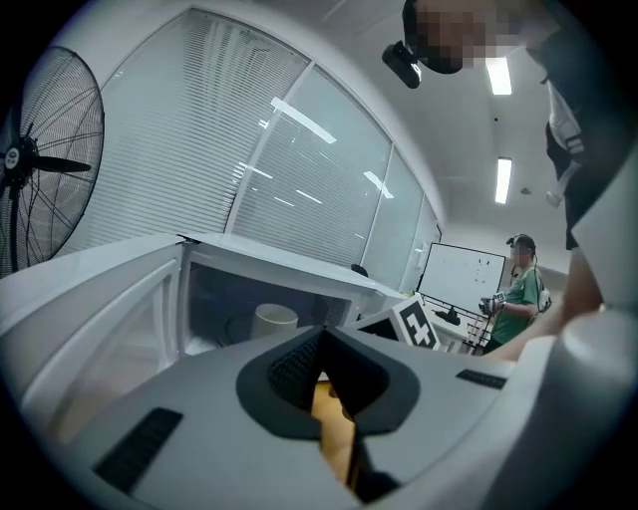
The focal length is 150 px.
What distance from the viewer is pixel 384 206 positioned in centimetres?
138.0

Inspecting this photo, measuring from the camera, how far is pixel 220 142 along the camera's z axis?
558 millimetres

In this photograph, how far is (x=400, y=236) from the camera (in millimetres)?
1701

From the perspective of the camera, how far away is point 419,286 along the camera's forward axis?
221.9cm

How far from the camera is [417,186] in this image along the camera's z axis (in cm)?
178.1

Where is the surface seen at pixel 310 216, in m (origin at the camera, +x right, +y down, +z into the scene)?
(-0.060, -0.241, 0.936)

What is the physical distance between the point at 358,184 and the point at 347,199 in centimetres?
18.0

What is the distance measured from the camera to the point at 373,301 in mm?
272

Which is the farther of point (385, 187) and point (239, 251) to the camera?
point (385, 187)

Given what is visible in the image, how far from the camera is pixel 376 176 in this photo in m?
1.23

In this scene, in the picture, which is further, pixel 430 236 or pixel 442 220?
pixel 442 220

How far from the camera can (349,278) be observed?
12.27 inches

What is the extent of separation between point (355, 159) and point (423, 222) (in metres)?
1.74

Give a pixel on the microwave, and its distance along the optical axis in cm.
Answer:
(260,264), 21.0 cm

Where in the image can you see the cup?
[274,322]

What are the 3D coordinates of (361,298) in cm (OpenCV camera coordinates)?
(7.8, 8.3, 27.3)

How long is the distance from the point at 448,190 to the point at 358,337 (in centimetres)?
391.0

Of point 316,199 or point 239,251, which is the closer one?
point 239,251

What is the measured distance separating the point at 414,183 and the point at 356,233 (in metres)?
1.32
